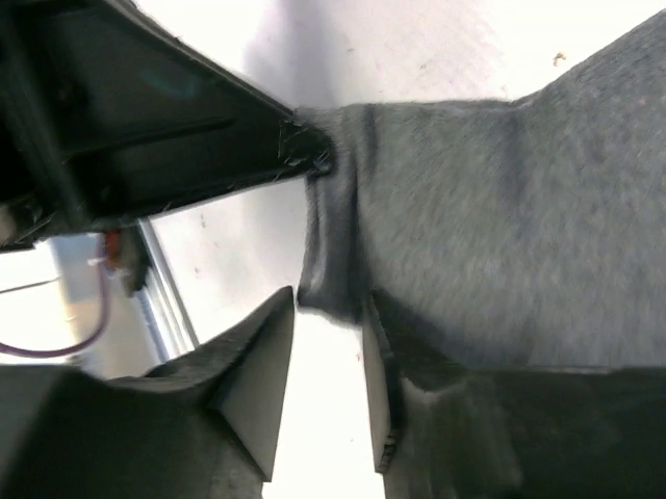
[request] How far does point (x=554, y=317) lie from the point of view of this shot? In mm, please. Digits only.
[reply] 107
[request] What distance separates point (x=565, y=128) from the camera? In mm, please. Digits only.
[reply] 97
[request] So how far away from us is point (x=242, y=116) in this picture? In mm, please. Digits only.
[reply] 143
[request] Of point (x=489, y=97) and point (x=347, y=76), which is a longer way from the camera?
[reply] point (x=347, y=76)
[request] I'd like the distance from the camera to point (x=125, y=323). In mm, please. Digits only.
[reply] 442
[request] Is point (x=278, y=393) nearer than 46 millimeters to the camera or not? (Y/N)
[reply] N
